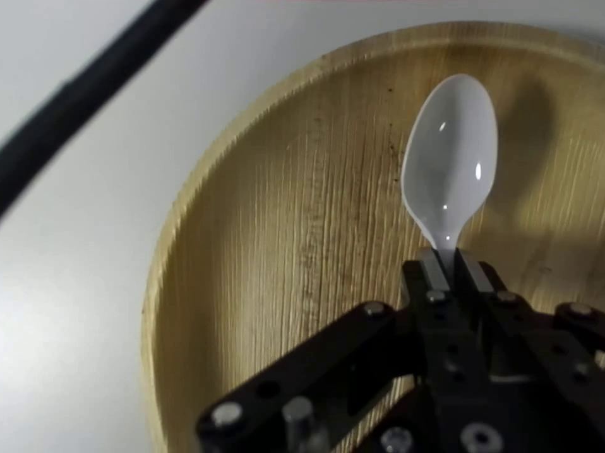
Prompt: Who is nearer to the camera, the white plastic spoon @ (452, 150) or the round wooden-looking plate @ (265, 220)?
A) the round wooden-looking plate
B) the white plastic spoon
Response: B

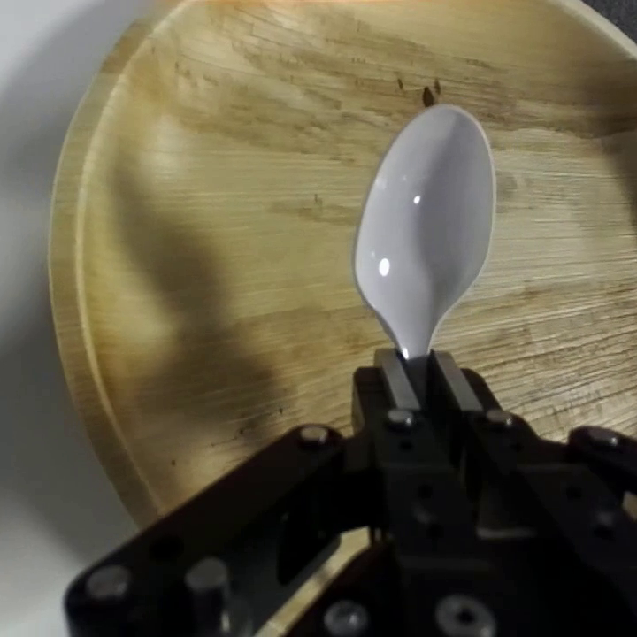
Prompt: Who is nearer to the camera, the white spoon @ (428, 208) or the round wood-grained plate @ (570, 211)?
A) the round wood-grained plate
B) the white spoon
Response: B

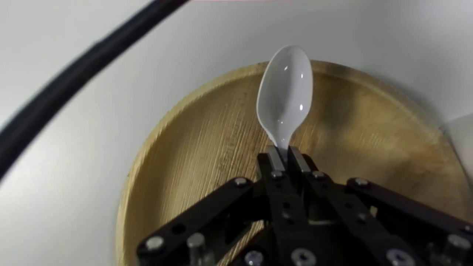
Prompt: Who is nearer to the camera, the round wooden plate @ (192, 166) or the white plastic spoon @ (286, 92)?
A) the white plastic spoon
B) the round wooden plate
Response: A

